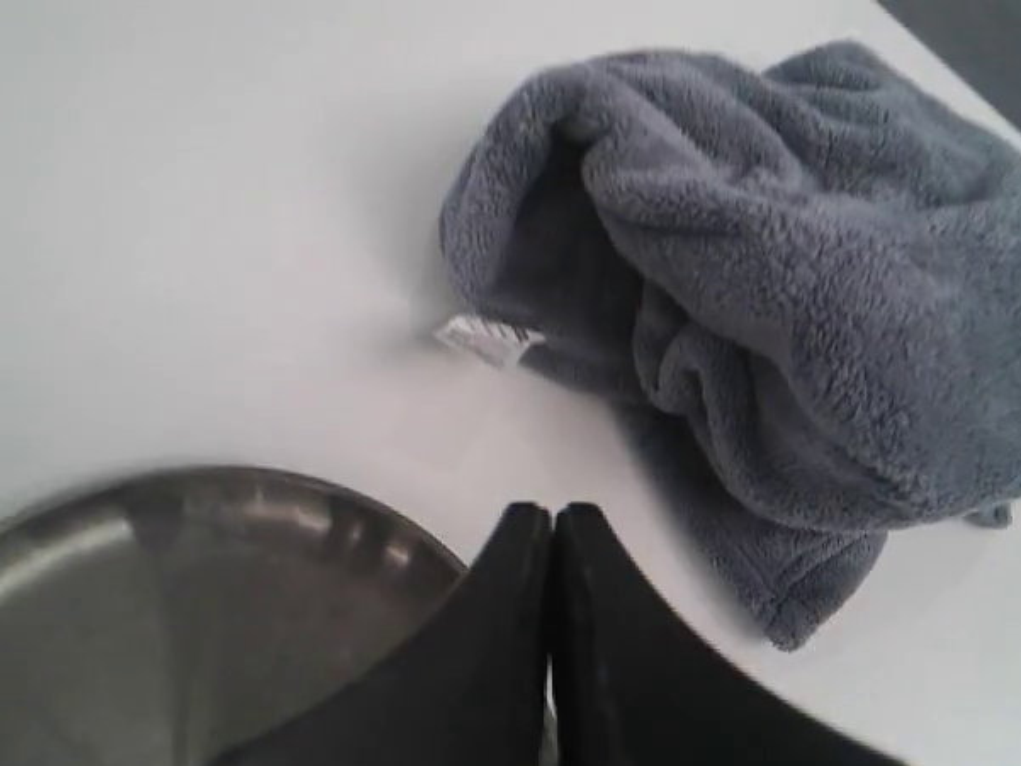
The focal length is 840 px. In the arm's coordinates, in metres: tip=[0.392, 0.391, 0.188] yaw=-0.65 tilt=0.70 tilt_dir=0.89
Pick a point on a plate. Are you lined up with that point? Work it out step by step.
Plate: pixel (153, 597)
Going straight down, the gripper lands at: (517, 649)
Offset right in the image: about -0.134 m
Offset up in the image: about 0.018 m
Image right, in the arm's axes = (cos(yaw), sin(yaw)) = (cos(-0.65), sin(-0.65)) = (0.796, -0.605)
Image up, in the arm's axes = (-sin(yaw), cos(yaw)) = (0.605, 0.796)
Move = offset right * image right + offset up * image up = -0.134 * (0.796, -0.605) + 0.018 * (0.605, 0.796) = (-0.096, 0.095) m
Goal = tip + move = (0.392, 0.391) + (-0.096, 0.095) = (0.296, 0.486) m
Length of the move = sqrt((-0.096)^2 + 0.095^2) = 0.135 m
Lined up (within 0.02 m)? 0.135 >= 0.02, so no
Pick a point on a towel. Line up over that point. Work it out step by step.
Towel: pixel (817, 291)
Going straight down, the gripper lands at: (517, 649)
Offset right in the image: about 0.081 m
Offset up in the image: about 0.095 m
Image right, in the arm's axes = (cos(yaw), sin(yaw)) = (cos(-0.65), sin(-0.65)) = (0.796, -0.605)
Image up, in the arm's axes = (-sin(yaw), cos(yaw)) = (0.605, 0.796)
Move = offset right * image right + offset up * image up = 0.081 * (0.796, -0.605) + 0.095 * (0.605, 0.796) = (0.122, 0.027) m
Goal = tip + move = (0.392, 0.391) + (0.122, 0.027) = (0.514, 0.418) m
Length of the move = sqrt(0.122^2 + 0.027^2) = 0.125 m
Already lined up (within 0.02 m)? 0.125 >= 0.02, so no
